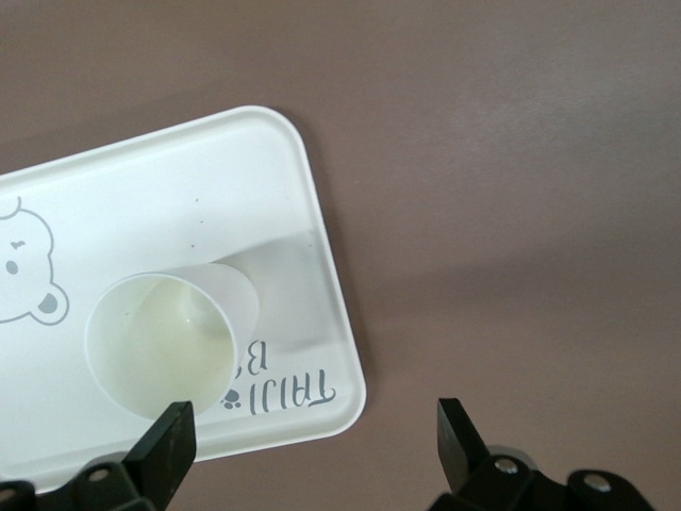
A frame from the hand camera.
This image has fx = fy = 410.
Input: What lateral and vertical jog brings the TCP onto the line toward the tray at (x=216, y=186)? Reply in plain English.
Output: Roughly 6.9 cm to the left and 9.3 cm up.
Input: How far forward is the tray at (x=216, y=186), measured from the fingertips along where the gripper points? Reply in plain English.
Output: Roughly 11.3 cm.
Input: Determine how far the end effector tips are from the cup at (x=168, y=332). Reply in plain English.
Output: It's 15.1 cm.
